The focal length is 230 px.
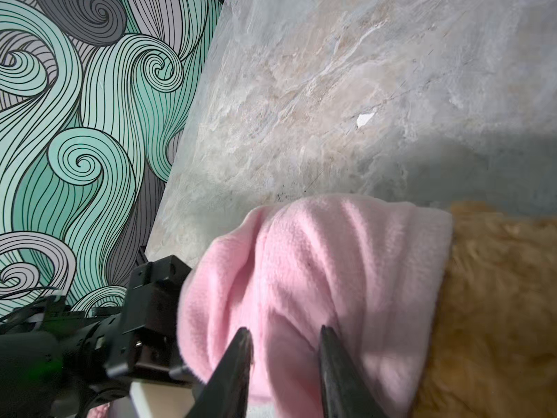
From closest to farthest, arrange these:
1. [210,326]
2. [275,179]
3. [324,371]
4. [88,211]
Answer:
[324,371] < [210,326] < [275,179] < [88,211]

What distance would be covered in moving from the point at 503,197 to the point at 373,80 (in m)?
0.168

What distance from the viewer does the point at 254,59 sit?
460mm

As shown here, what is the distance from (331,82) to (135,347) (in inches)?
12.66

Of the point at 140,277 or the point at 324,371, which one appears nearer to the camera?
the point at 324,371

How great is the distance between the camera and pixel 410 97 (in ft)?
0.744

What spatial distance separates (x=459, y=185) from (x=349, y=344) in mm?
165

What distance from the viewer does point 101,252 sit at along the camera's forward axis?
0.667 metres

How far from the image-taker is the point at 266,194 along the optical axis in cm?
35.4

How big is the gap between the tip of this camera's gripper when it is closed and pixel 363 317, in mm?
34

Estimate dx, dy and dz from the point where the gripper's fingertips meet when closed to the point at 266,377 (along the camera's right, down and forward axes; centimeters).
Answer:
(-0.6, 1.5, 0.1)

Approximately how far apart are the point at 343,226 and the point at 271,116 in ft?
1.046

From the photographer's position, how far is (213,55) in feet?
2.035

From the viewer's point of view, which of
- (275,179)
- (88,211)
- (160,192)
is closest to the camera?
(275,179)

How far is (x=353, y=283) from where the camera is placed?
9.4 centimetres

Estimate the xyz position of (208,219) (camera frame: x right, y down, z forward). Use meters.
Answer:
(-0.137, 0.019, 0.466)

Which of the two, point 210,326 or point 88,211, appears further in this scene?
point 88,211

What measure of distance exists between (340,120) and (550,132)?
175 millimetres

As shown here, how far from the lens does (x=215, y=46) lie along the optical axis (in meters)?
0.625

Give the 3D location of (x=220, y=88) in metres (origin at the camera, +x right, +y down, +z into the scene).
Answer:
(-0.132, -0.262, 0.544)

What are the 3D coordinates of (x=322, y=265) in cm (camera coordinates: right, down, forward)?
(1.9, 2.2, 9.8)

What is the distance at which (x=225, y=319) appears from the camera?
13.5 centimetres

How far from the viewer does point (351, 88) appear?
0.280m

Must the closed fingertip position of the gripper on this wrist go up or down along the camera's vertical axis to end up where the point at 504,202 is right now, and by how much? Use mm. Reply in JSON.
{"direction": "up", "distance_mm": 54}

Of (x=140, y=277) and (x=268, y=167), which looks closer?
(x=140, y=277)

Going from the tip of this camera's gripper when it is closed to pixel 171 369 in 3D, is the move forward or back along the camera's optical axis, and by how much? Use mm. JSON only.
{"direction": "forward", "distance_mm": 57}

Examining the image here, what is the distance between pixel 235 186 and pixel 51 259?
55.3cm
